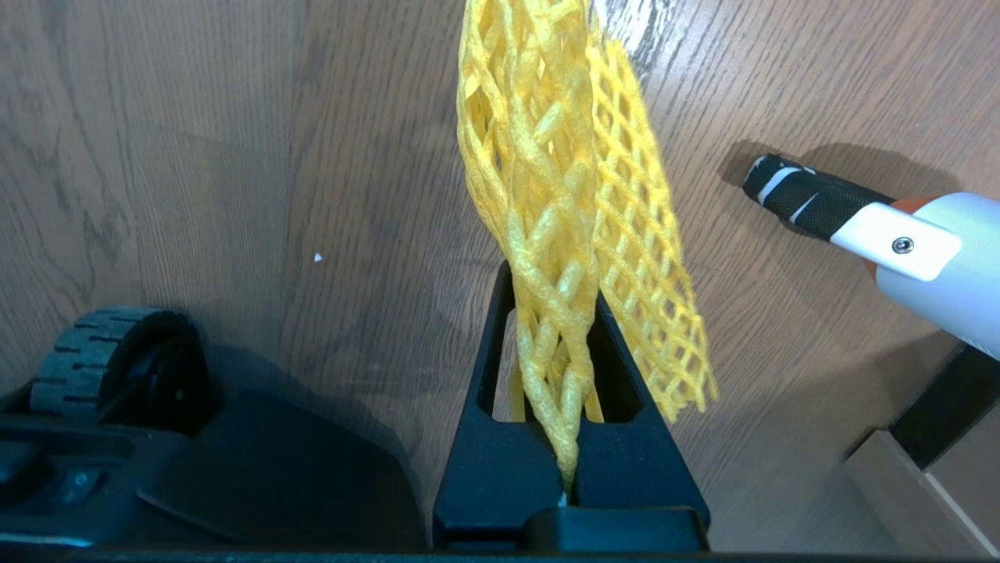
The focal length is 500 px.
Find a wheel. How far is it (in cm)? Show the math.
Location: (123, 376)
Opposite edges: (48, 355), (207, 375)
Size in pixels = sqrt((207 - 48)^2 + (375 - 355)^2) = 160 px
Real size: about 13.6 cm
Distance = focal length * real size / size in pixels = 500 * 13.6 / 160 = 42.5 cm
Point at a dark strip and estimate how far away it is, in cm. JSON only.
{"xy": [959, 397], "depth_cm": 45.8}
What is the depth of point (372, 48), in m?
0.359
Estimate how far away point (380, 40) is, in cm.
35.7
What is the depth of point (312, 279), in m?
0.456
